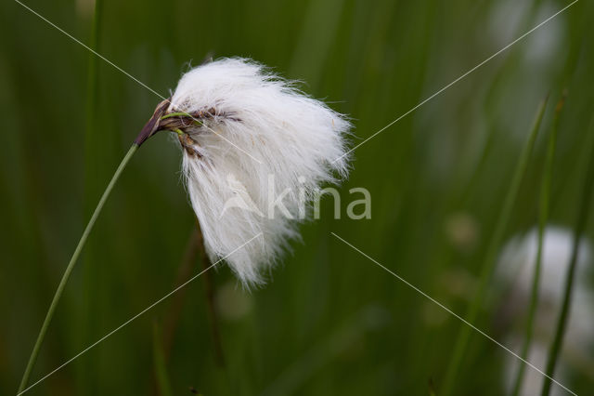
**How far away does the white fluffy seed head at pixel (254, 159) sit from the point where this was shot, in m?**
0.15m

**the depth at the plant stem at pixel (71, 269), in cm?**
12cm

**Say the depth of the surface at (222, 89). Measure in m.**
0.15m

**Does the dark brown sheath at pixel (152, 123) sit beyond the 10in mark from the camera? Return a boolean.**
False

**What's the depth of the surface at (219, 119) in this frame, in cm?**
15cm

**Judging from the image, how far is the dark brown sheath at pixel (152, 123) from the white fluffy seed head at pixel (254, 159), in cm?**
2cm

